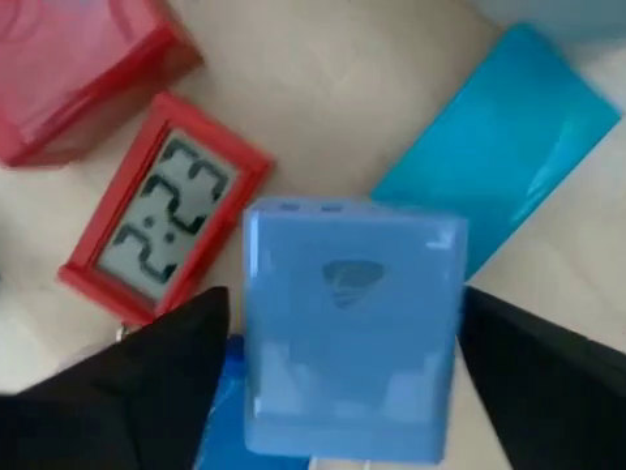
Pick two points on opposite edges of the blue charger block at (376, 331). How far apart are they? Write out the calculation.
Actual span ≈ 4.3 cm
Edge pixels: (247, 323), (455, 336)
Span in the image = sqrt((455 - 247)^2 + (336 - 323)^2) = 208 px
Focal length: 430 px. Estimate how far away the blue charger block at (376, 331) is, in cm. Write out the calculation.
Distance from the camera = focal length * actual span / span in the image = 430 * 4.3 / 208 = 8.9 cm
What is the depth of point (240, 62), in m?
0.121
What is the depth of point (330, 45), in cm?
11.8
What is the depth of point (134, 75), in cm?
10.3
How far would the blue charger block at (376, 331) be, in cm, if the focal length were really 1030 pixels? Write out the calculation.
Distance from the camera = focal length * actual span / span in the image = 1030 * 4.3 / 208 = 21.3 cm
